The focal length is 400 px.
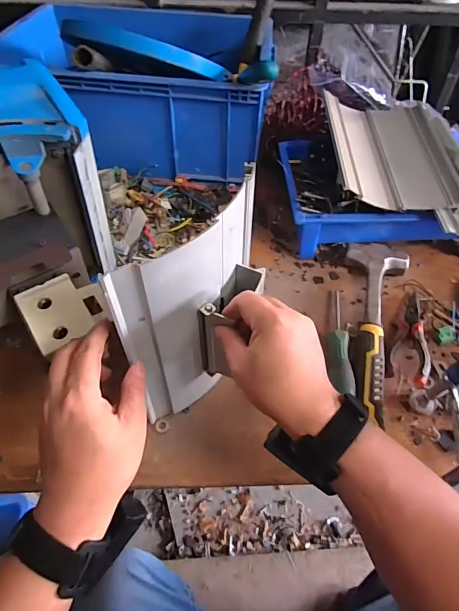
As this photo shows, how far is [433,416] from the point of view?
0.481m

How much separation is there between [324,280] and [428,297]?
0.487 feet

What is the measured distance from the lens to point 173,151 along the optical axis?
0.680 m

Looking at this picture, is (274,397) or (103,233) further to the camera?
(103,233)

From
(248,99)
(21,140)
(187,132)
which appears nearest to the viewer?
(21,140)

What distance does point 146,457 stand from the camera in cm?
44.5

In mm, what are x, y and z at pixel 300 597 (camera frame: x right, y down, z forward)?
(157, 634, 910)

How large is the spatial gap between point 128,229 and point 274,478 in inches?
16.49

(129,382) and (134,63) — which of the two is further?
(134,63)

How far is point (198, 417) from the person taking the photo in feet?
1.570

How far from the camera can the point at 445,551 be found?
0.856 ft

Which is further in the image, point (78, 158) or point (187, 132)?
point (187, 132)

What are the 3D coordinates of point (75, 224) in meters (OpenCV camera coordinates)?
(-0.183, -0.099, 0.480)

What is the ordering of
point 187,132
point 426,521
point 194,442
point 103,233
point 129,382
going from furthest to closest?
point 187,132 > point 103,233 > point 194,442 > point 129,382 > point 426,521

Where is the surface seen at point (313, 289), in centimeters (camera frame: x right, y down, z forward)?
(12.5, -2.5, 59.2)

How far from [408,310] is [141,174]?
1.631 ft

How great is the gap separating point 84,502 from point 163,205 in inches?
19.63

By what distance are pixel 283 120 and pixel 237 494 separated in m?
0.895

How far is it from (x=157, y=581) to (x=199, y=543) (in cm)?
47.8

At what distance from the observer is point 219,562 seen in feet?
3.167

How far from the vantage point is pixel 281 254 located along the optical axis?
63.4 centimetres

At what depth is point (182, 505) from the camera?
104.4 cm

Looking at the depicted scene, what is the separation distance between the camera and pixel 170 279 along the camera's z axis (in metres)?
0.311
